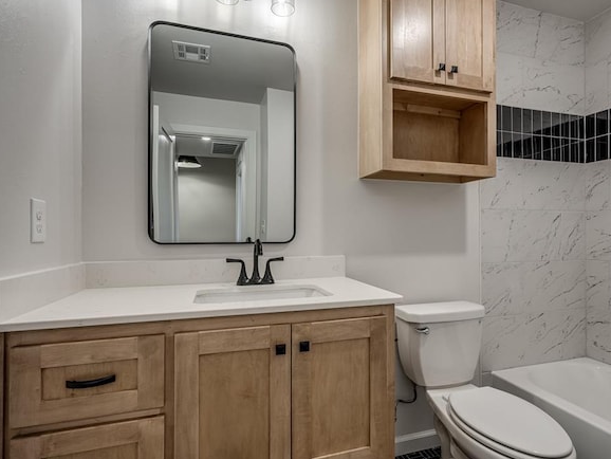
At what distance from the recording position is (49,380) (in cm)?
97

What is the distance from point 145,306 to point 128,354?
6.4 inches

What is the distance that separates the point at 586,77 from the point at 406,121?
1.49 meters

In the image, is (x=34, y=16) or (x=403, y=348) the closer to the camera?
(x=34, y=16)

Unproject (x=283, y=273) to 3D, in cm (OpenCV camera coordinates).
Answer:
(-10, 21, 170)

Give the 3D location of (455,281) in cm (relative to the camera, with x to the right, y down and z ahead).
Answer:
(86, 30, 198)

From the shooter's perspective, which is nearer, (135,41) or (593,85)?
(135,41)

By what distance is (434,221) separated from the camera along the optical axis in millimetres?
1944

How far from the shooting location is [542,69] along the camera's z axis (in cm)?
220

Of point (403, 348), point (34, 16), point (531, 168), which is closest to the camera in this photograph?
point (34, 16)

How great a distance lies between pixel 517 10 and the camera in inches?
84.6

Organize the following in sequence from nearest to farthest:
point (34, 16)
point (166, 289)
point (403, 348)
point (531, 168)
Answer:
1. point (34, 16)
2. point (166, 289)
3. point (403, 348)
4. point (531, 168)

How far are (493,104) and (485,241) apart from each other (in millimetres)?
787

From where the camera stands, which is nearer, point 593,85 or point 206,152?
point 206,152

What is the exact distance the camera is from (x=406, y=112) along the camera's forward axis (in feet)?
6.10

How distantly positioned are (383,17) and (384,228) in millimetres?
1007

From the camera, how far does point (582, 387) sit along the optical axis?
2073mm

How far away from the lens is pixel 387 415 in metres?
1.27

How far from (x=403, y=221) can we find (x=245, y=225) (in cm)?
85

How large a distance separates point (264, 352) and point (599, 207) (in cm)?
237

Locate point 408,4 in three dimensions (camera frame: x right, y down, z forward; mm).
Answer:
(477, -1036, 1588)

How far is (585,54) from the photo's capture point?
2312 millimetres

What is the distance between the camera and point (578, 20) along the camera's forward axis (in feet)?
7.52
